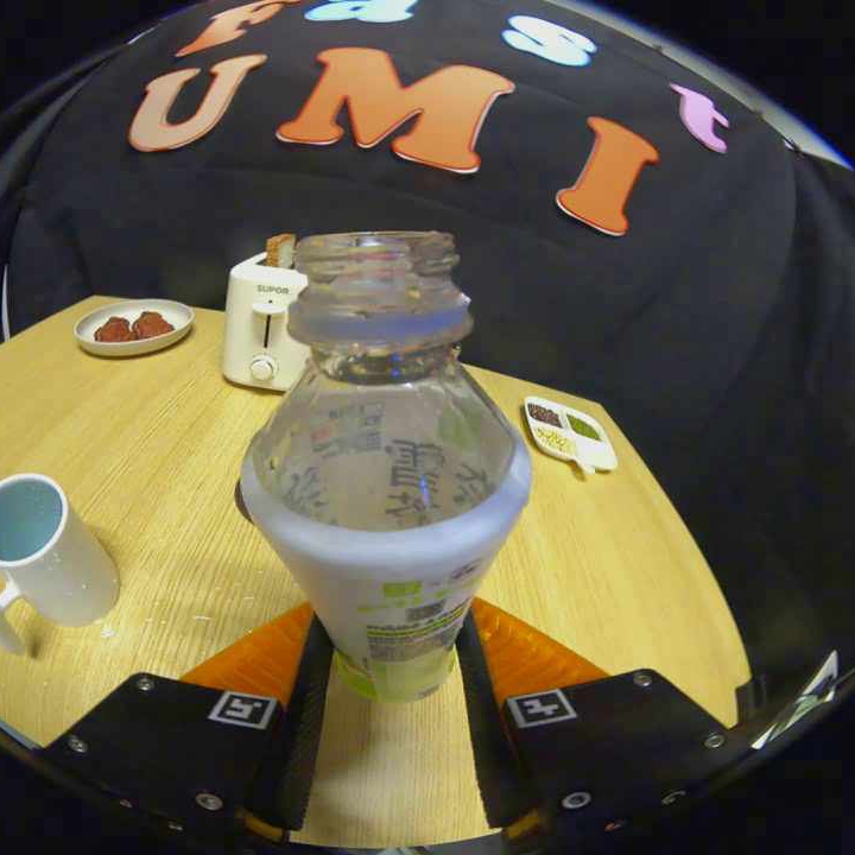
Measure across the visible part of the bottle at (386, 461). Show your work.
Real size ≈ 5.7 cm
Edge pixels: (262, 425), (528, 502)
Apparent size = √((528 − 262)² + (502 − 425)²) = 277 px
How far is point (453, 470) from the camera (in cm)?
6.9
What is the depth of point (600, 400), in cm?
73.2
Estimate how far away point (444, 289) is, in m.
0.065
